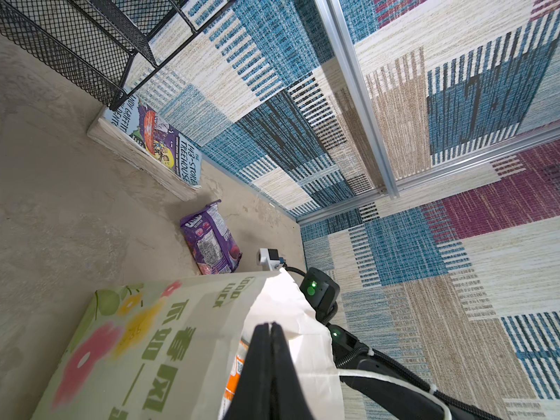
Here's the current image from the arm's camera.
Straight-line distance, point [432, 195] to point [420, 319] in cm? 37.5
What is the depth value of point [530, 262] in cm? 65.2
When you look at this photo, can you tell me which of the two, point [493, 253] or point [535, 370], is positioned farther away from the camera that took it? point [493, 253]
